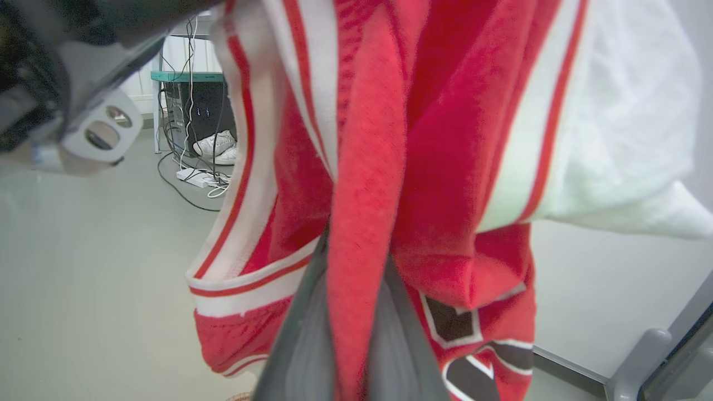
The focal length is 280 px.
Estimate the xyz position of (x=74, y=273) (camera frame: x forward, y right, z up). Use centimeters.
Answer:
(78.4, -83.9, -22.6)

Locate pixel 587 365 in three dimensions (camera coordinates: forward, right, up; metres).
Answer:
(0.569, 0.516, -0.367)

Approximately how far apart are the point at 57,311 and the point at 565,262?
1211 mm

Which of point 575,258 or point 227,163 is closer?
point 575,258

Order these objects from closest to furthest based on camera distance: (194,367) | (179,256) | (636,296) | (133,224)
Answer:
(636,296), (194,367), (179,256), (133,224)

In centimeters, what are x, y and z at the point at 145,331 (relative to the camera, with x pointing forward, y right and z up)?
(64.6, -50.7, -32.4)

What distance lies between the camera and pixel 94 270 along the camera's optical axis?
2.648ft

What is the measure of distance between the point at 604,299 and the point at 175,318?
0.976m

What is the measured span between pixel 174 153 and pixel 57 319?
4.000ft

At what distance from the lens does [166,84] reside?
1489 millimetres

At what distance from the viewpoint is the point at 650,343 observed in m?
0.487

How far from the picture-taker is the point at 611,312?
516 mm

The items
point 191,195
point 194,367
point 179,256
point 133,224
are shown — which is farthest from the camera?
point 191,195

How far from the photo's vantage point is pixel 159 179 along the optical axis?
1.408 meters

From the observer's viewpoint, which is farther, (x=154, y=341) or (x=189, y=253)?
(x=189, y=253)

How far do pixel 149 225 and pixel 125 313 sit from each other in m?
0.447

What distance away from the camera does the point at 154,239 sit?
965mm

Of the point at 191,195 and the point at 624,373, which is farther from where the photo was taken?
the point at 191,195

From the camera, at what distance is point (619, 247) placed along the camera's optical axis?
0.479 metres

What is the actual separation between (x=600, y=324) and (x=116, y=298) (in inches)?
46.16

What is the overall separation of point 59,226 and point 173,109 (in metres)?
0.850

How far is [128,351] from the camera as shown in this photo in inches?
23.38

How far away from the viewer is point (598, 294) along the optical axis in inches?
20.49
